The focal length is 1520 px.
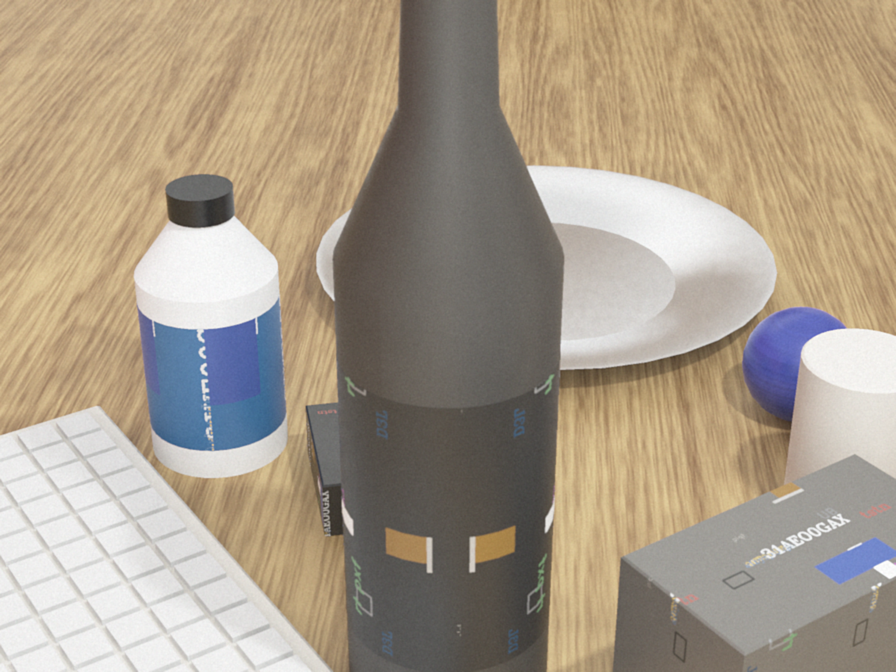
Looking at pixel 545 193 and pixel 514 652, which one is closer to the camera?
pixel 514 652

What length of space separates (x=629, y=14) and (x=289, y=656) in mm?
890

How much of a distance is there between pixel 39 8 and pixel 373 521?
0.973 metres

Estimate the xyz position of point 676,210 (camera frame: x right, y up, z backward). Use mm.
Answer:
(142, 78, -942)

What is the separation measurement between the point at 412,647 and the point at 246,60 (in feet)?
2.595

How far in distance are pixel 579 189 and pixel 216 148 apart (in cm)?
26.8

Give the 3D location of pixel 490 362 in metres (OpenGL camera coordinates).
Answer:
(0.013, -0.008, -0.477)

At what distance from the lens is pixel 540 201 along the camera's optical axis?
19.18 inches

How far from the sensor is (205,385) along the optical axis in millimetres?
687

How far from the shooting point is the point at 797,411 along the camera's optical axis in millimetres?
647

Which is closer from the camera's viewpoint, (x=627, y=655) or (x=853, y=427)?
(x=627, y=655)

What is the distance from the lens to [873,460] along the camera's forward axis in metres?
0.631

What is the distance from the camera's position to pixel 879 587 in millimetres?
518

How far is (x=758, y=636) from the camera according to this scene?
1.624 feet

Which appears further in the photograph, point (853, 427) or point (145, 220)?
point (145, 220)

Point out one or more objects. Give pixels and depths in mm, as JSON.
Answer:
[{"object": "bottle", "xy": [211, 337], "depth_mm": 676}]

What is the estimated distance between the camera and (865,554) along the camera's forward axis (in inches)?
20.99

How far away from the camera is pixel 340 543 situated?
2.190ft
